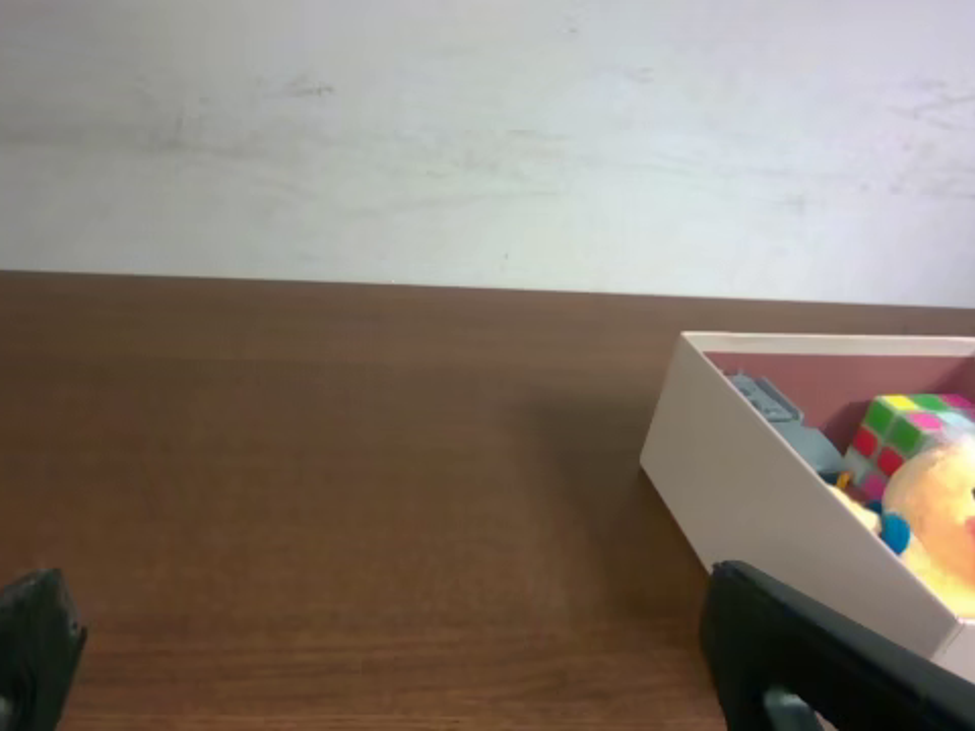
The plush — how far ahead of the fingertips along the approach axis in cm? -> 13.0 cm
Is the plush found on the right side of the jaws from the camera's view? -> yes
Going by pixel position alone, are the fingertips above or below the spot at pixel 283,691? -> above
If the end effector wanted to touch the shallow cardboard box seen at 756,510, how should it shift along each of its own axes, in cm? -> right: 17.0 cm; down: 12.5 cm; forward: 17.7 cm
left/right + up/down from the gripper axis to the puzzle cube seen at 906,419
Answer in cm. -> right: 28.8 cm; down: 11.7 cm
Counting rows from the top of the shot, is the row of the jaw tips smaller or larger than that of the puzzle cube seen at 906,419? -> larger
